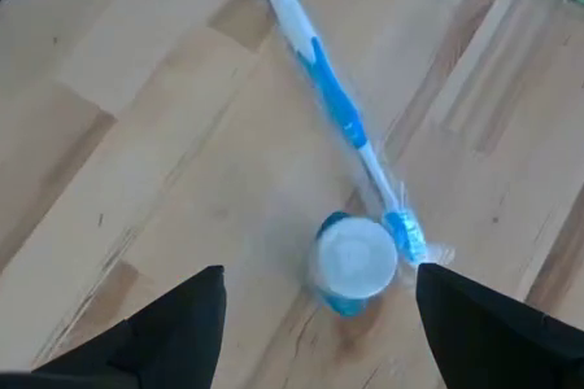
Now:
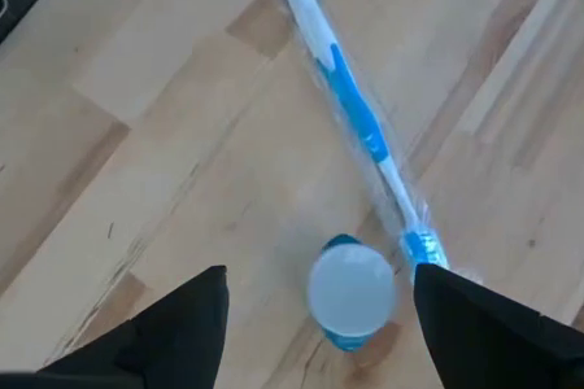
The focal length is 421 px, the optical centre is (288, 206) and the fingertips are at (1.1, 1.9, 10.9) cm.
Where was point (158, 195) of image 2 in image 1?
[148, 183]
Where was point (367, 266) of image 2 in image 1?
[374, 240]
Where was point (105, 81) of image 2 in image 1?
[88, 71]
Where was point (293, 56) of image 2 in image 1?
[275, 49]
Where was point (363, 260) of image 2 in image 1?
[369, 234]
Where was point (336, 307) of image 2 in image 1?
[344, 275]
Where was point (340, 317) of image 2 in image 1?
[349, 283]
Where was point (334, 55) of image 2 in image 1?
[314, 48]
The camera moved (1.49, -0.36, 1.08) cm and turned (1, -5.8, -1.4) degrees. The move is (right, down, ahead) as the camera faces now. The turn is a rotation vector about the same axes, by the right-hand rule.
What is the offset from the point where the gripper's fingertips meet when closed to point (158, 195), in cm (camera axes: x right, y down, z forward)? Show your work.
Same point in image 1: (148, 183)
Lens distortion: small
Without the rotation = (148, 183) rotated by (-1, 5.8, 1.4) degrees = (195, 188)
Shift in x = 195 - 158 = 37 px
Pixels from centre = 195 - 288 = -93 px
Depth = (focal length · move right - pixels from centre · move ahead) / shift = (421 · 1.49 - (-93) · 1.08) / 37 = (627.29 - (-100.44)) / 37 = 727.73 / 37 = 19.7 cm
Right of the camera = (x - centre x) · depth / focal length = (158 - 288) · 19.7 / 421 = -6.1 cm
Down from the camera = (y - centre y) · depth / focal length = (195 - 206) · 19.7 / 421 = -0.5 cm
From the fingertips = (right, down, depth) - fingertips = (-6.1, -0.5, 19.7) - (1.1, 1.9, 10.9) = (-7.2, -2.4, 8.8) cm
Is that point where the fingertips would close? no
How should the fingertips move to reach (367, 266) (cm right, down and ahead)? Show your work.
Same point in image 1: (374, 240)
Lens distortion: small
Without the rotation = (374, 240) rotated by (-1, 5.8, 1.4) degrees = (419, 251)
Shift in x = 419 - 367 = 52 px
Pixels from centre = 419 - 288 = 131 px
Depth = (focal length · move right - pixels from centre · move ahead) / shift = (421 · 1.49 - 131 · 1.08) / 52 = (627.29 - 141.48) / 52 = 485.81 / 52 = 9.3 cm
Right of the camera = (x - centre x) · depth / focal length = (367 - 288) · 9.3 / 421 = 1.7 cm
Down from the camera = (y - centre y) · depth / focal length = (266 - 206) · 9.3 / 421 = 1.3 cm
From the fingertips = (right, down, depth) - fingertips = (1.7, 1.3, 9.3) - (1.1, 1.9, 10.9) = (0.6, -0.6, -1.6) cm
Is that point where the fingertips would close? maybe
